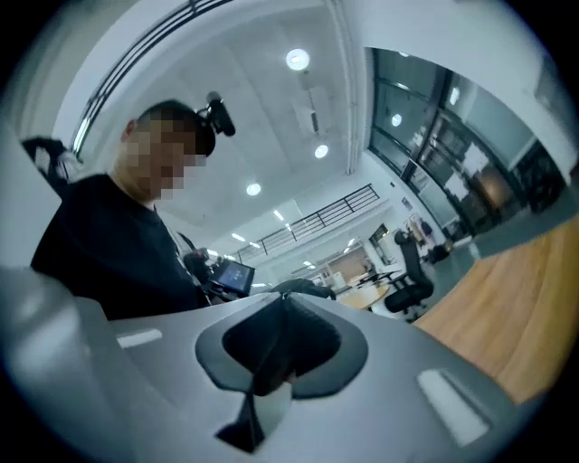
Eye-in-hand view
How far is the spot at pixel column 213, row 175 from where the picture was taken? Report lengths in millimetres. Roughly 3515 mm.
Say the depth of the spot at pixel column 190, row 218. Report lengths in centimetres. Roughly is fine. Approximately 426 cm.
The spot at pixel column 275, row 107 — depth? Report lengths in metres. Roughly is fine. Its depth is about 2.74 m.
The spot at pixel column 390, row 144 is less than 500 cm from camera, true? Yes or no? yes
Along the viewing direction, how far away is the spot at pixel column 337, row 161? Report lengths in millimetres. That's 4512 mm.
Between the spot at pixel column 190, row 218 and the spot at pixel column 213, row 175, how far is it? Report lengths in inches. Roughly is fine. Close to 73 in.
